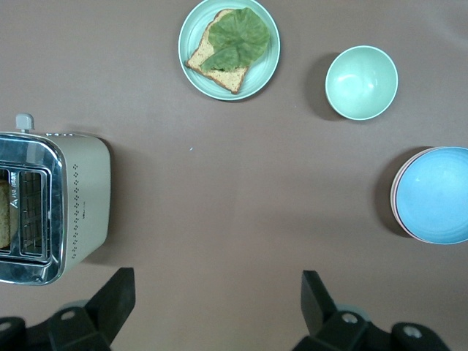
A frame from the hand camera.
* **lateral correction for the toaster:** left 27.4 centimeters
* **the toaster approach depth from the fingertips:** 27.9 centimeters
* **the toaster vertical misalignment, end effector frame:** up 4.6 centimeters
